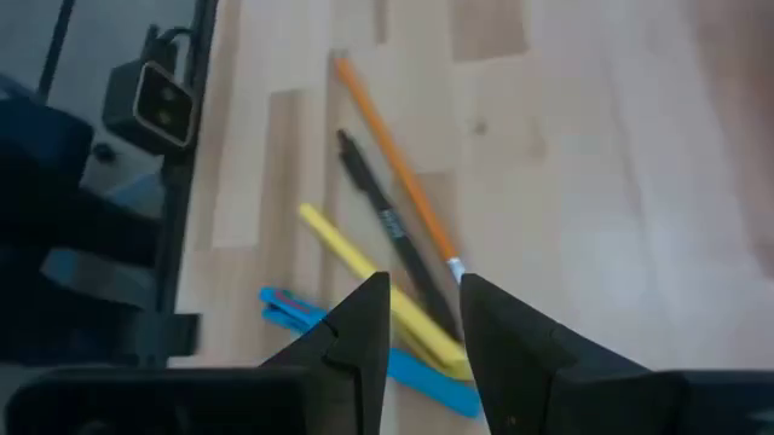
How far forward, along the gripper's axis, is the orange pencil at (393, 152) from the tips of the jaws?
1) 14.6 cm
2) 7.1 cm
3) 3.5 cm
1
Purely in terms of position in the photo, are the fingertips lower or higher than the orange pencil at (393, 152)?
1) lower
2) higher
1
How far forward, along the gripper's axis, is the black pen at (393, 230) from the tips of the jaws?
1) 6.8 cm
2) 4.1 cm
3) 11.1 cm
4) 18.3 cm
3
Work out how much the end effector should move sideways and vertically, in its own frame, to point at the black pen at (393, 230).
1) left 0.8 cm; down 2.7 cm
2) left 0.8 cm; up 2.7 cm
1
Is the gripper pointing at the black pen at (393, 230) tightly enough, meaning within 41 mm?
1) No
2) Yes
2
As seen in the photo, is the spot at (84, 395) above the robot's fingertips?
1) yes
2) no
2
